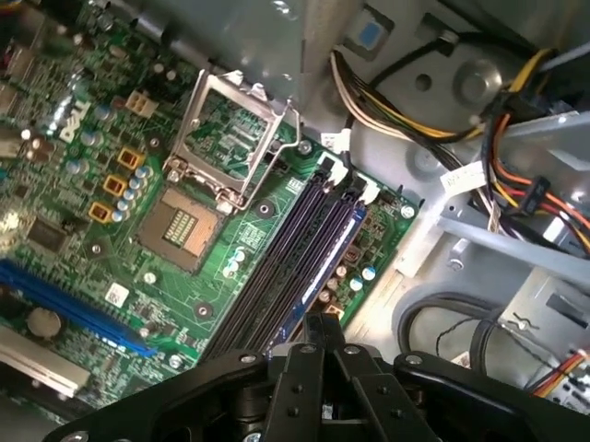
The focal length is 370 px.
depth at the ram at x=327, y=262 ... 20 centimetres
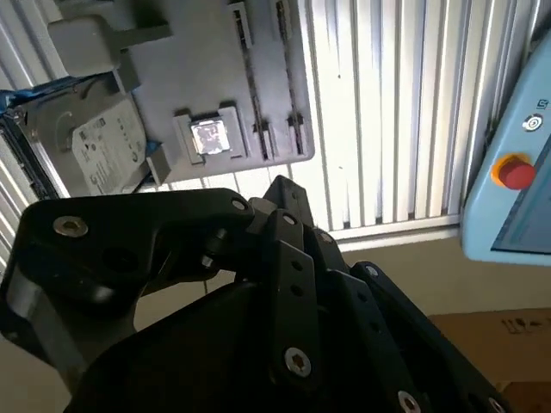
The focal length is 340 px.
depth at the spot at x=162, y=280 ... 9 centimetres
